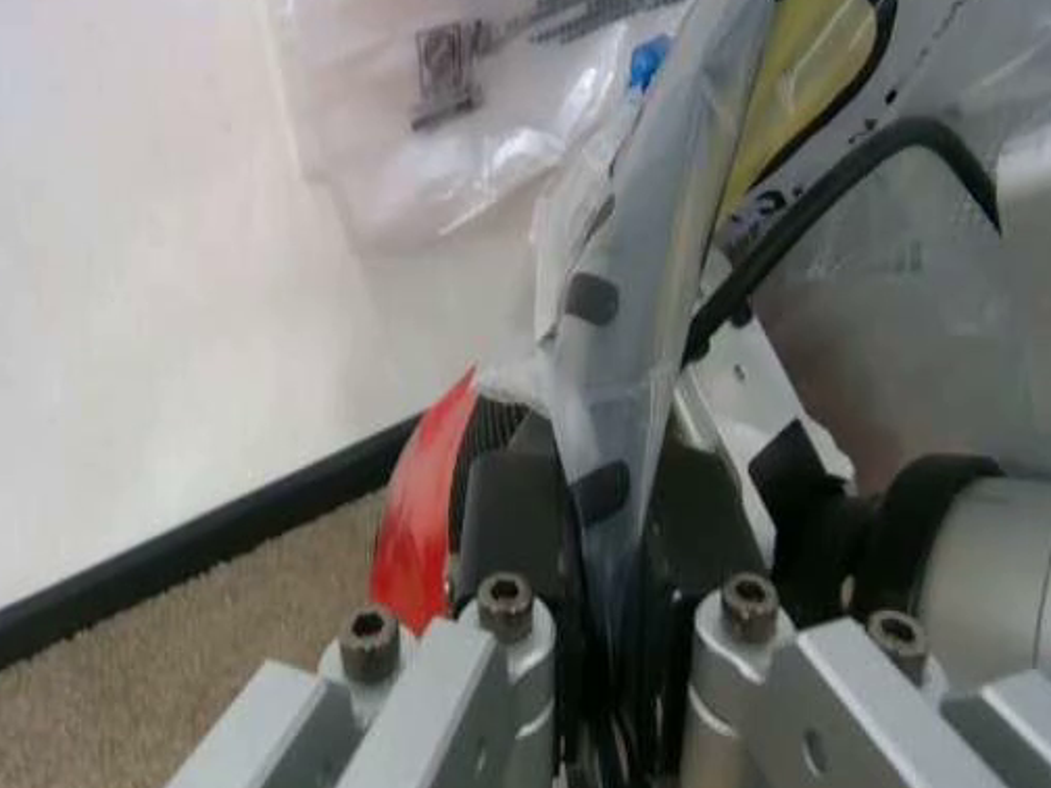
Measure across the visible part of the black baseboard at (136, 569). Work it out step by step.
Physical span ≈ 3.8 cm
Edges: (128, 552), (149, 597)
Span in the image = √((149 − 128)² + (597 − 552)²) = 50 px
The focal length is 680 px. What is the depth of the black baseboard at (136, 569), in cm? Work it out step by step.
Depth = focal length × physical span / span in the image = 680 × 3.8 / 50 = 51.7 cm
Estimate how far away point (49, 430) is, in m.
0.434
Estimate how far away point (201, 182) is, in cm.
37.8
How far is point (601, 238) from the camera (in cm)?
10.6
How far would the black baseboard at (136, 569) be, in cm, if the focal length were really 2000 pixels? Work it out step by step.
Depth = focal length × physical span / span in the image = 2000 × 3.8 / 50 = 152.0 cm
